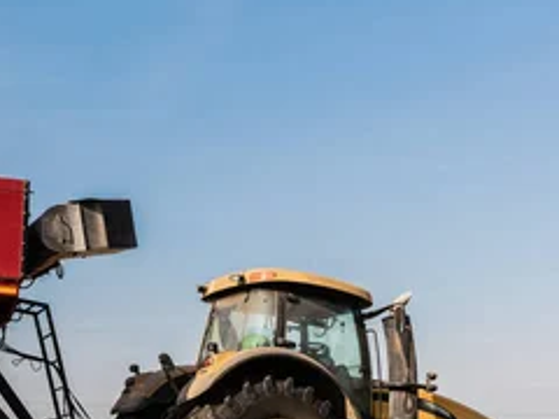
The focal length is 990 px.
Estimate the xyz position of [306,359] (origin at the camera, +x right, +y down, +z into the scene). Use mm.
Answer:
(195, 1165, 7761)

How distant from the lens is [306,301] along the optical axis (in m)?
8.55

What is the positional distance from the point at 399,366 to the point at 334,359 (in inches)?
23.9

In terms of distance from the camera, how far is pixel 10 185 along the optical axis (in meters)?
6.92

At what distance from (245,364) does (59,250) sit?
1.68 metres

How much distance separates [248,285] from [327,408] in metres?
1.32

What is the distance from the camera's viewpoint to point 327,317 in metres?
8.63

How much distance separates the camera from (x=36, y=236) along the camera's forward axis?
24.3 ft

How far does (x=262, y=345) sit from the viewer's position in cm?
825

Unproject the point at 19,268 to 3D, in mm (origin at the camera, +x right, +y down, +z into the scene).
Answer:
(-1833, 424, 6813)

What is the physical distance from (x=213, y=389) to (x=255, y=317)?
3.61 ft

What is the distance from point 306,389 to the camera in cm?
759

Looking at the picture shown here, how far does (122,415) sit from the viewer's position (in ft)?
28.1

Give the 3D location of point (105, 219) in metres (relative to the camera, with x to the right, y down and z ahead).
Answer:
(-1.33, 0.08, 7.49)

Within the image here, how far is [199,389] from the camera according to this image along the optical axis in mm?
7272

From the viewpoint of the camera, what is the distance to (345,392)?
27.5 feet
